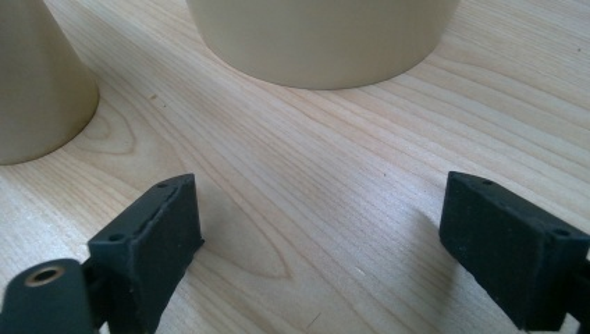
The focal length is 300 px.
(1) Please report the distance between the lens and the surface at 536,185. I need it in cm. A rough figure will do. Say it as you would aloud.
Solution: Eleven centimetres.
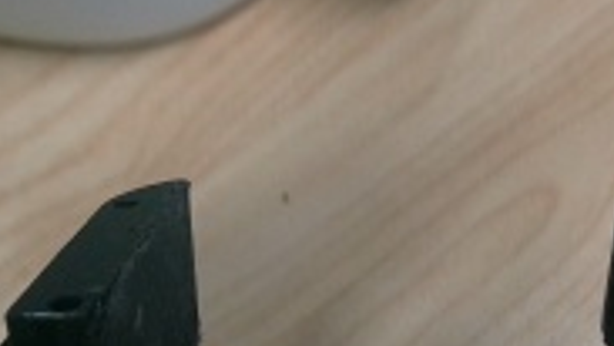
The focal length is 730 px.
(2) Please report the distance between the lens and the surface at 290,206. I need it in cm. A rough figure will do. Say it as you would aloud.
Solution: Fourteen centimetres.
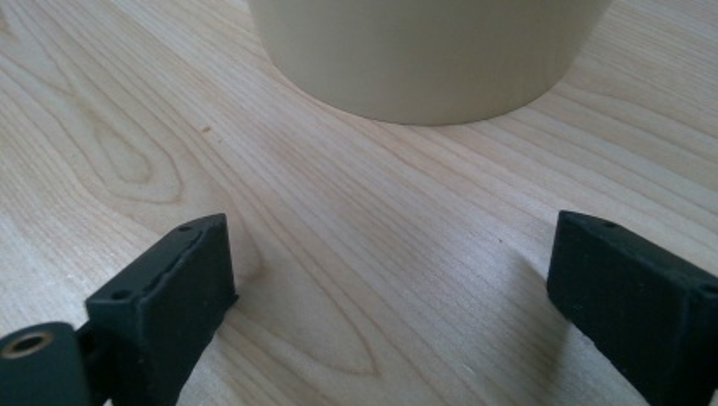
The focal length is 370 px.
(3) Please report the distance between the lens and the surface at 349,132. I need it in cm. A rough figure will do. Say it as you would aloud.
Solution: Twelve centimetres.
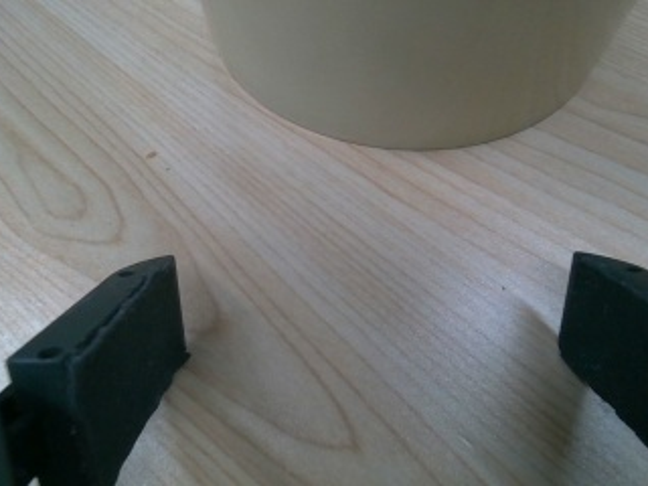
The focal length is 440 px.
(4) Please report the distance between the lens and the surface at 306,320. I need it in cm. A rough figure will do. Say it as you would aloud.
Solution: Ten centimetres.
